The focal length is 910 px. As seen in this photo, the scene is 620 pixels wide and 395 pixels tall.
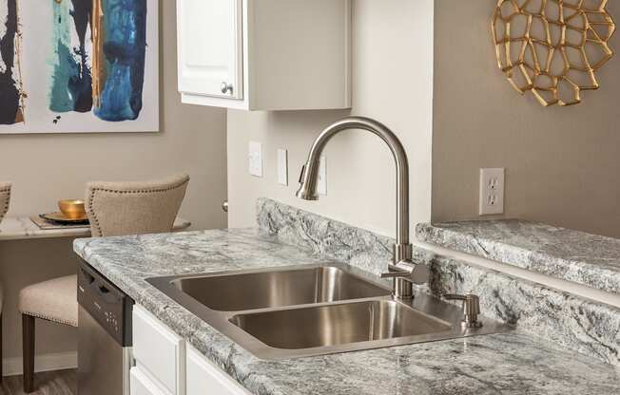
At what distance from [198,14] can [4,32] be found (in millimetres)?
2109

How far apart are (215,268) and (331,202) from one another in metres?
0.43

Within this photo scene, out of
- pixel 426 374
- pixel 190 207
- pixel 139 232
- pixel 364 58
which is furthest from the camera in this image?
pixel 190 207

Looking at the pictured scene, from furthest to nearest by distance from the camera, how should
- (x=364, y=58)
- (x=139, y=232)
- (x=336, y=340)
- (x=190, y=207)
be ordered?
(x=190, y=207) → (x=139, y=232) → (x=364, y=58) → (x=336, y=340)

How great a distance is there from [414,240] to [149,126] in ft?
9.27

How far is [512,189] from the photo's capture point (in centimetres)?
217

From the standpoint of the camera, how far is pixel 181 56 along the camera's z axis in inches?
110

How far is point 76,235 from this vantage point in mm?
4363

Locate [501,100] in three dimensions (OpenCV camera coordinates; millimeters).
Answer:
(449, -229, 2139)

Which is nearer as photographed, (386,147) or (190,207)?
(386,147)

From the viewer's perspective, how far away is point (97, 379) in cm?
256

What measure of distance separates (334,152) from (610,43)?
2.61ft

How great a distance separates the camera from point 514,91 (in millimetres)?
2148

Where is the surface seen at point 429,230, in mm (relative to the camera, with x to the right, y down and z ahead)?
(268, 74, 2047)

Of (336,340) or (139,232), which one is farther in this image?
(139,232)

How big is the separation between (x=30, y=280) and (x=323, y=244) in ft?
7.93

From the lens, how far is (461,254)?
6.49ft

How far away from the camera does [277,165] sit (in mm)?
2963

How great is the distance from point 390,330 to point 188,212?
3.05 meters

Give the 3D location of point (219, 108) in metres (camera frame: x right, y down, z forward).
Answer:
(-0.49, -0.48, 4.94)

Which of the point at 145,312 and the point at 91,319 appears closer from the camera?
the point at 145,312

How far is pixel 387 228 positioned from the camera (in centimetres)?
232

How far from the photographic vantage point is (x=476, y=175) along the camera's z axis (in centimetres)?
214
